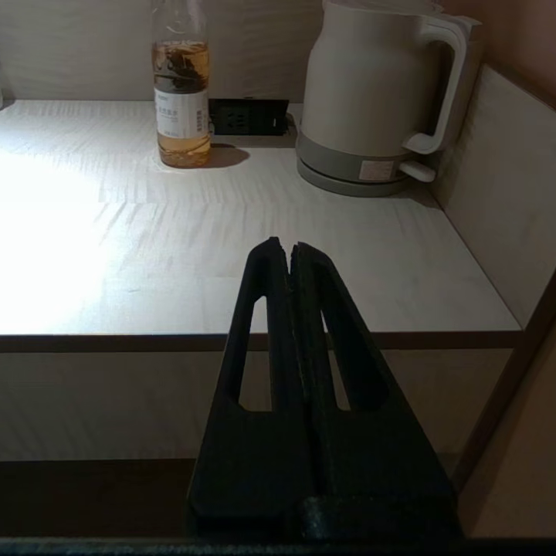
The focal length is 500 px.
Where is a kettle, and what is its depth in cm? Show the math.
Location: (369, 126)
Edge pixels: (306, 78), (462, 117)
Apparent span = √((462 − 306)² + (117 − 78)²) = 161 px
Actual span ≈ 16.8 cm
Distance from the camera = focal length × actual span ÷ apparent span = 500 × 16.8 ÷ 161 = 52.2 cm
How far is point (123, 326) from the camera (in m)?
0.389
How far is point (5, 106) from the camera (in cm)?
74.5
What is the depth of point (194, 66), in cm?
53.5
